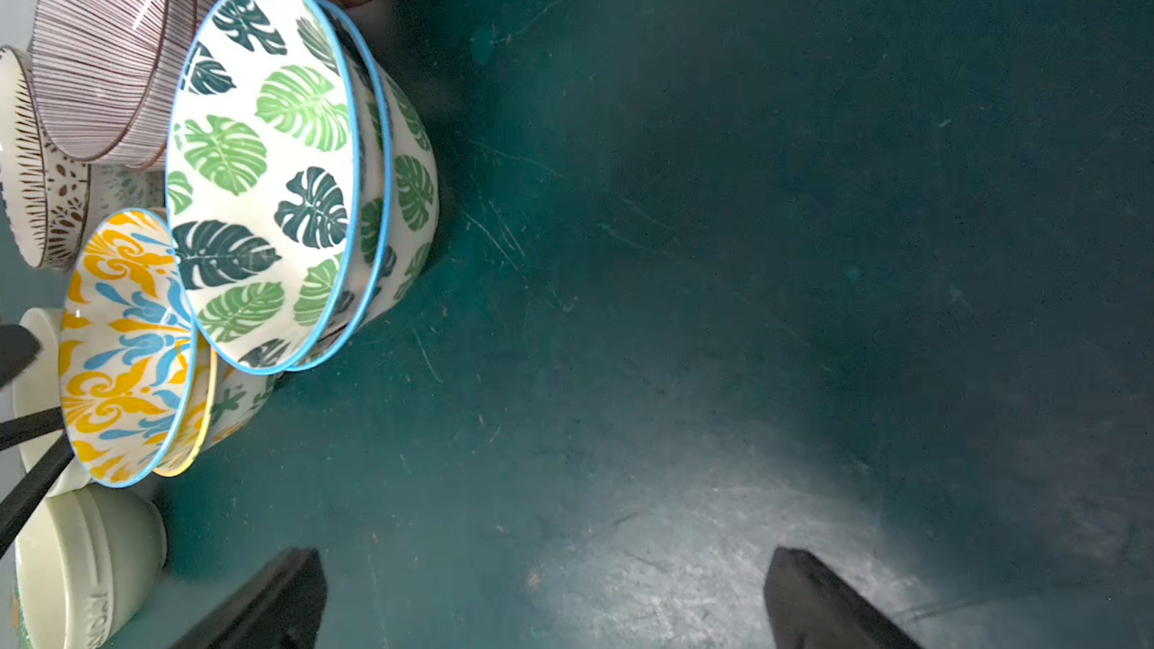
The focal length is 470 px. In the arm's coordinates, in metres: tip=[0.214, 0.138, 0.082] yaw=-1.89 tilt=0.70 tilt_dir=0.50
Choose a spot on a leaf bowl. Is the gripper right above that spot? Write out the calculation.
Leaf bowl: pixel (266, 157)
Spot straight below the gripper: (646, 473)
Offset right in the picture ~ -0.166 m
Offset up in the picture ~ 0.116 m
Picture right, in the arm's axes = (cos(yaw), sin(yaw)) = (cos(-1.89), sin(-1.89)) = (-0.314, -0.949)
Picture up, in the arm's axes = (-sin(yaw), cos(yaw)) = (0.949, -0.314)
Move = offset right * picture right + offset up * picture up = -0.166 * (-0.314, -0.949) + 0.116 * (0.949, -0.314) = (0.162, 0.121) m
New position = tip + move = (0.214, 0.138) + (0.162, 0.121) = (0.376, 0.259) m
Length of the move = sqrt(0.162**2 + 0.121**2) = 0.202 m
Lined up (within 0.02 m)? 0.202 >= 0.02, so no
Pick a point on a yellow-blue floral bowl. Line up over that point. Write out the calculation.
Yellow-blue floral bowl: pixel (126, 337)
Spot straight below the gripper: (646, 473)
Offset right in the picture ~ -0.283 m
Offset up in the picture ~ 0.036 m
Picture right, in the arm's axes = (cos(yaw), sin(yaw)) = (cos(-1.89), sin(-1.89)) = (-0.314, -0.949)
Picture up, in the arm's axes = (-sin(yaw), cos(yaw)) = (0.949, -0.314)
Move = offset right * picture right + offset up * picture up = -0.283 * (-0.314, -0.949) + 0.036 * (0.949, -0.314) = (0.123, 0.257) m
New position = tip + move = (0.214, 0.138) + (0.123, 0.257) = (0.337, 0.395) m
Length of the move = sqrt(0.123**2 + 0.257**2) = 0.285 m
Lined up before the move (within 0.02 m)? 0.285 >= 0.02, so no
